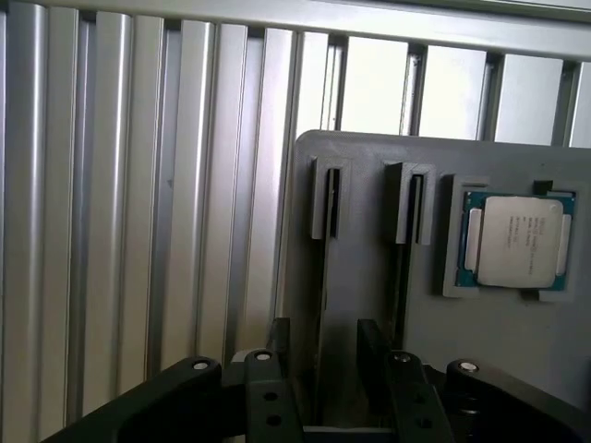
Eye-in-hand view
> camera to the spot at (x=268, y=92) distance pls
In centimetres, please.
It's 17.9 cm away.
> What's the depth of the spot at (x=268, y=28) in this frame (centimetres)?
Roughly 17.7 cm.
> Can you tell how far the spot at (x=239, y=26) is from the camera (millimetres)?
176 mm from the camera.
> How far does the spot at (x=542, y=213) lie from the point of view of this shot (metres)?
It's 0.165 m away.
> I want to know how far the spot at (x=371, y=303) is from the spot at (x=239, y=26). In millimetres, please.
They're about 151 mm apart.
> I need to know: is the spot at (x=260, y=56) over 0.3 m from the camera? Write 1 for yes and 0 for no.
0
